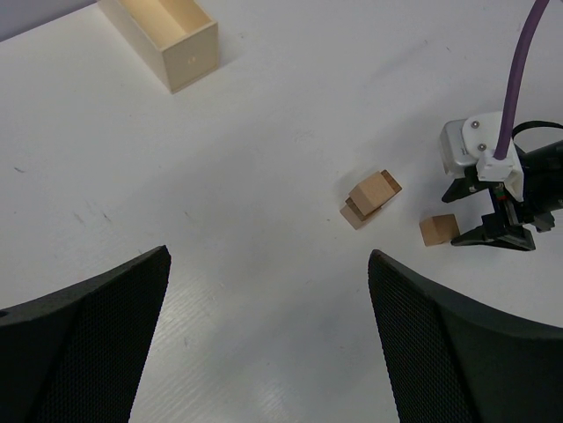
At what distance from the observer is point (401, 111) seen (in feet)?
1.554

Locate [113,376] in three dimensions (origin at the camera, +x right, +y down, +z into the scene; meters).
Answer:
(-0.050, 0.049, 0.102)

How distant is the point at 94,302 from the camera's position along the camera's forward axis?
9.1 centimetres

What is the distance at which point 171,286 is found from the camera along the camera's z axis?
0.363 metres

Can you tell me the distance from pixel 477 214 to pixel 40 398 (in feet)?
1.584

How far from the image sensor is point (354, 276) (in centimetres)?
39.5

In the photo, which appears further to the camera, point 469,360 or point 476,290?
point 476,290

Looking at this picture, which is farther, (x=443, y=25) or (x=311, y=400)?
(x=443, y=25)

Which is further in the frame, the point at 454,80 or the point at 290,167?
the point at 454,80

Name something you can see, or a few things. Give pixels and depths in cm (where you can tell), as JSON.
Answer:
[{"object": "box", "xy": [167, 40]}, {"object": "stacked blocks", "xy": [371, 198], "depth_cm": 34.4}]

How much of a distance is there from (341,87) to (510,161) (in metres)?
0.270

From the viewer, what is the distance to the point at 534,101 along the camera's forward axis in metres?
0.516

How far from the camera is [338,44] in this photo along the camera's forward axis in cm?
49.2

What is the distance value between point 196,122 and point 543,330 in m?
0.412

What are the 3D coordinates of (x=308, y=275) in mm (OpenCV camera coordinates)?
(32, 69, 388)

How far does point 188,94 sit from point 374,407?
1.375ft

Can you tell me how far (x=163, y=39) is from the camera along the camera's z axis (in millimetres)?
448

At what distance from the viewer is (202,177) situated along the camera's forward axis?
0.404m
